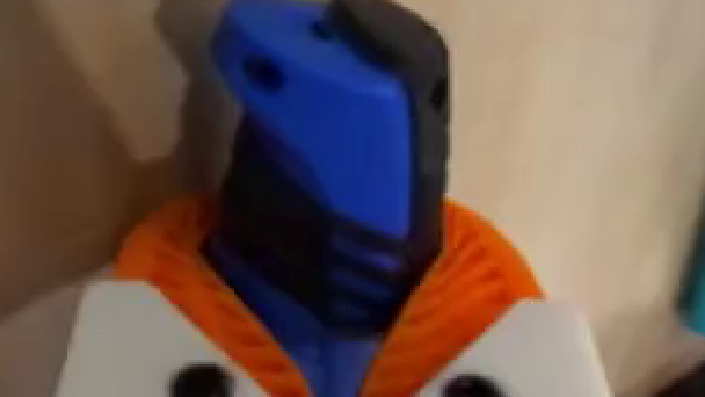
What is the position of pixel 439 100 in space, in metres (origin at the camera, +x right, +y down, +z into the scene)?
(0.017, -0.019, 0.164)

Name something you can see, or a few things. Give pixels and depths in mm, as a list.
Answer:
- blue screwdriver (321, 165): 161 mm

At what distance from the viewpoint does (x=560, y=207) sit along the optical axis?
11.81 inches

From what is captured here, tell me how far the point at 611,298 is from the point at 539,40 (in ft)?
0.553

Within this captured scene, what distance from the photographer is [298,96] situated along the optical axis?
0.158m

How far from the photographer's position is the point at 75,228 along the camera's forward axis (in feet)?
0.570

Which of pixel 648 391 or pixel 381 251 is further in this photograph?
pixel 648 391

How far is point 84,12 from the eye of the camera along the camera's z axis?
149 mm

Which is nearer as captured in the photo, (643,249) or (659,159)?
(659,159)

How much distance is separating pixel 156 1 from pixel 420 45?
0.167 feet

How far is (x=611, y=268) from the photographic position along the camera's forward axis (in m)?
0.356

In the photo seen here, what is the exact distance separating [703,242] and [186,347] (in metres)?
0.334

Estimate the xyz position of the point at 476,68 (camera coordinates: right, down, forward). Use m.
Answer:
(0.033, -0.035, 0.229)

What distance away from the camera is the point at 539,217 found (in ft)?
0.967

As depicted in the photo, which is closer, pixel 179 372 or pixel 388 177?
pixel 179 372

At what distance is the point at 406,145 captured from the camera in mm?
158

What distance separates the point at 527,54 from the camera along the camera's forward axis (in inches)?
9.45
